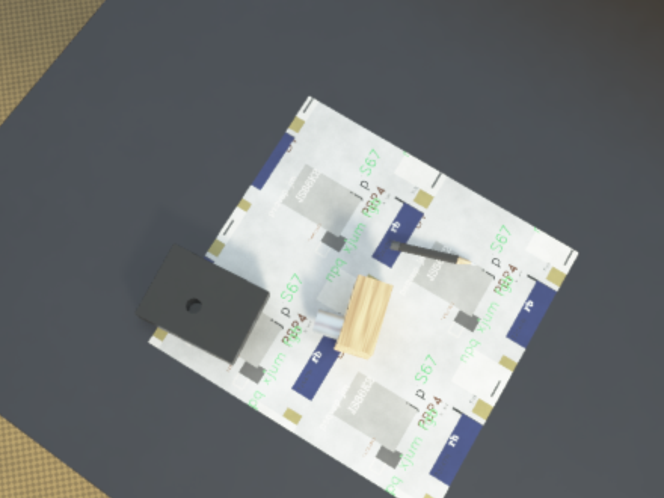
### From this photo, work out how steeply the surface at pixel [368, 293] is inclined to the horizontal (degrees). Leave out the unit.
0

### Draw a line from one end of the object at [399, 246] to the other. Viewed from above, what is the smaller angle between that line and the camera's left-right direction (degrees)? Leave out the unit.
12

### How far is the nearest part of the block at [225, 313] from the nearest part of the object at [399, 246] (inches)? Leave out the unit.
6

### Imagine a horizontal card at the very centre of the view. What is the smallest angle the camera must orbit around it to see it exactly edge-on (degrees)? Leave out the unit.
77

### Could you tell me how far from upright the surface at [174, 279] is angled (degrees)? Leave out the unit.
90

